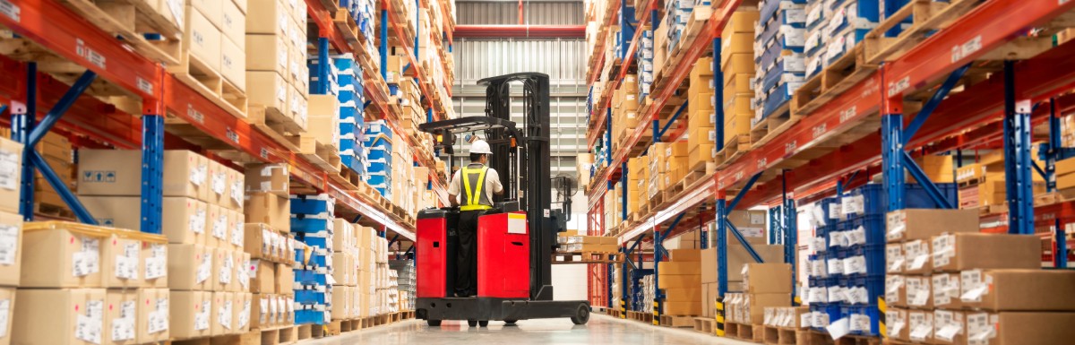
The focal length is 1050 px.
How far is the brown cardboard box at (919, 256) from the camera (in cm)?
490.6
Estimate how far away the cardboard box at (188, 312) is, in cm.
542.6
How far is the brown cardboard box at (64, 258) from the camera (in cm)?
414.8
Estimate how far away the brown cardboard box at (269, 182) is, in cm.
729.7
